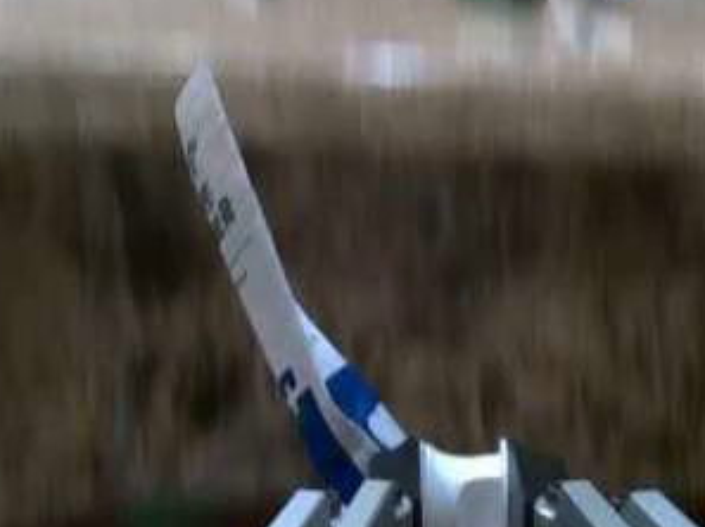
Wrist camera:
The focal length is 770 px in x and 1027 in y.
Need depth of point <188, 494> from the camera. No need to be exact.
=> 44 cm
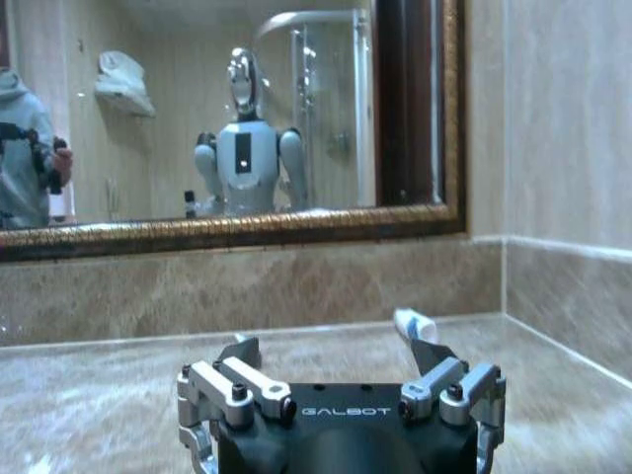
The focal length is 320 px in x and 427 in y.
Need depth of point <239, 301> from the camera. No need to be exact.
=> 65 cm
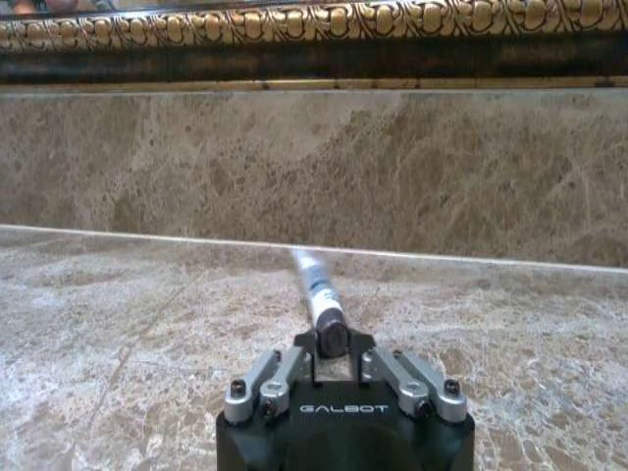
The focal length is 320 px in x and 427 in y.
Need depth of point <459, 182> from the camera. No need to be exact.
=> 31 cm
